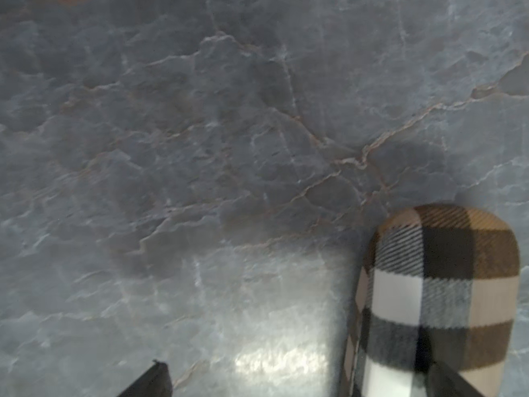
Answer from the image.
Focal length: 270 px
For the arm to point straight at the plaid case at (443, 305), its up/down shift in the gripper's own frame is 2.1 centimeters up.
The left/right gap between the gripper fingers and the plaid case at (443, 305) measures 5.3 centimeters right.
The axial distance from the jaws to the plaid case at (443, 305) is 1.1 centimeters.
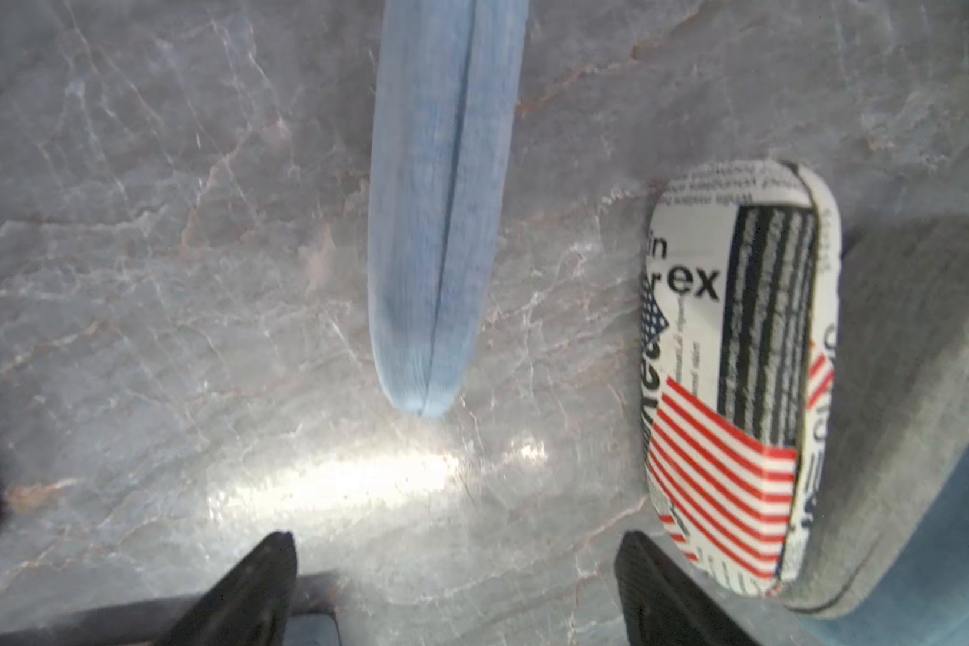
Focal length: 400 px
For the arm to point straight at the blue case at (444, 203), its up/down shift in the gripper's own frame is 7.0 centimeters up.
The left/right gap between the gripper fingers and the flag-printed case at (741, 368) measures 9.9 centimeters right.
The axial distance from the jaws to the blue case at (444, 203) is 4.6 centimeters.
